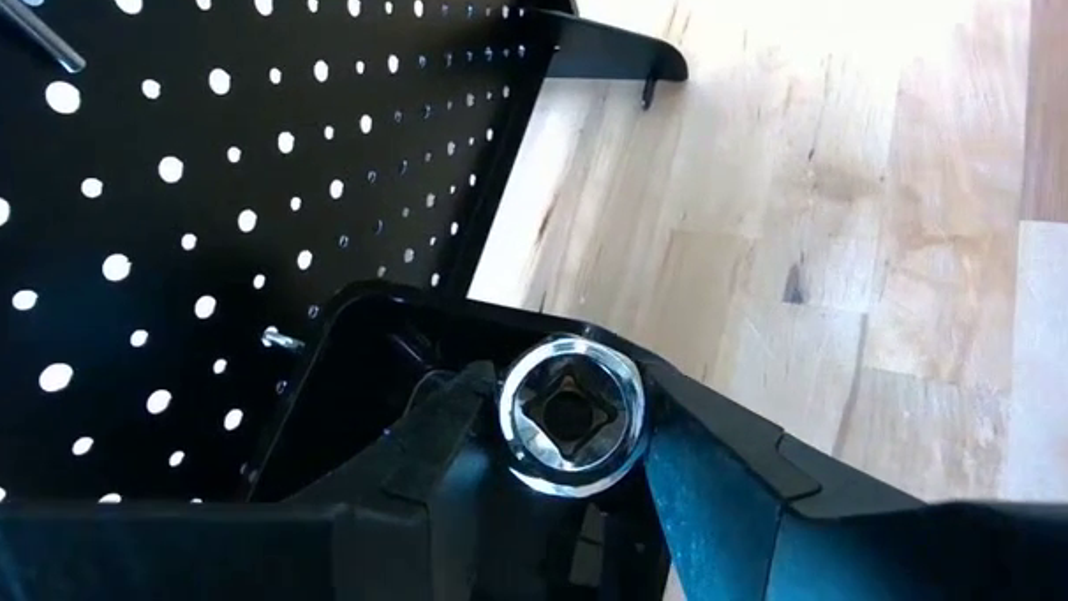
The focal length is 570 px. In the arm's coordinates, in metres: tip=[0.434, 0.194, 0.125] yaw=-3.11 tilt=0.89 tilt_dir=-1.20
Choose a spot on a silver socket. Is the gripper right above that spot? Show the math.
Silver socket: at (570, 415)
Going straight down, the gripper lands at: (575, 388)
Error right in the picture ≈ 0.001 m
Error up in the picture ≈ -0.007 m
Picture right, in the arm's axes = (cos(yaw), sin(yaw)) = (cos(-3.11), sin(-3.11)) = (-1.000, -0.032)
Picture up, in the arm's axes = (-sin(yaw), cos(yaw)) = (0.032, -1.000)
Move = error right · picture right + error up · picture up = 0.001 · (-1.000, -0.032) + (-0.007) · (0.032, -1.000) = (-0.001, 0.007) m
Target = tip + move = (0.434, 0.194) + (-0.001, 0.007) = (0.433, 0.201) m
Distance to move = √((-0.001)² + 0.007²) = 0.007 m
Lined up (within 0.02 m)? 0.007 < 0.02, so yes
